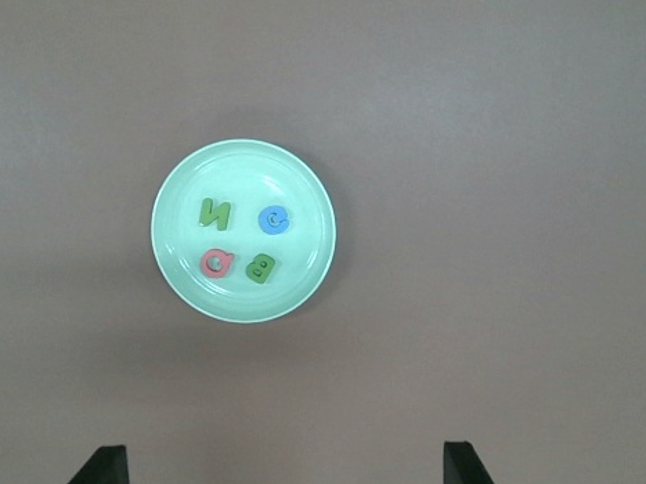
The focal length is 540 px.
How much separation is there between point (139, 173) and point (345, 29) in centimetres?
27.2

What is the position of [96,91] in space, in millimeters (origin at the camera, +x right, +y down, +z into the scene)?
(-246, -163, 582)

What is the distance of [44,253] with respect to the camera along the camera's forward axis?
60.6 cm

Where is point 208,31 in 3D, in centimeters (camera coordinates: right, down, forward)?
(-12.2, -22.4, 57.3)

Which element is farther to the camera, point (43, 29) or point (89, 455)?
point (89, 455)

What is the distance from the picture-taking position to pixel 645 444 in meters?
0.625

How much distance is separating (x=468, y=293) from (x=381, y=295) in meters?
0.099

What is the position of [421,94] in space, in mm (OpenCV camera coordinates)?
(105, -158, 578)

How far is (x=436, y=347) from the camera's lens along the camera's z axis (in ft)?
2.013

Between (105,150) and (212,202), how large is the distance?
131 millimetres

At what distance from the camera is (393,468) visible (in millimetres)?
634

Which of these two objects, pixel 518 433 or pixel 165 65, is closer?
pixel 165 65

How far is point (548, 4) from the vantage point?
564 mm

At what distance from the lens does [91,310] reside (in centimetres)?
61.4

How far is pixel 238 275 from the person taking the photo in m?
0.601

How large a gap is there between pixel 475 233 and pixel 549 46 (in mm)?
211

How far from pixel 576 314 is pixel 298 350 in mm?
320

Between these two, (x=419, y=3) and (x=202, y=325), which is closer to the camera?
(x=419, y=3)

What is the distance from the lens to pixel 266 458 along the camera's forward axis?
2.083 feet

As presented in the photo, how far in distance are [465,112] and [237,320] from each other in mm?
335

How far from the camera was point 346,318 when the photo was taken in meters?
0.611
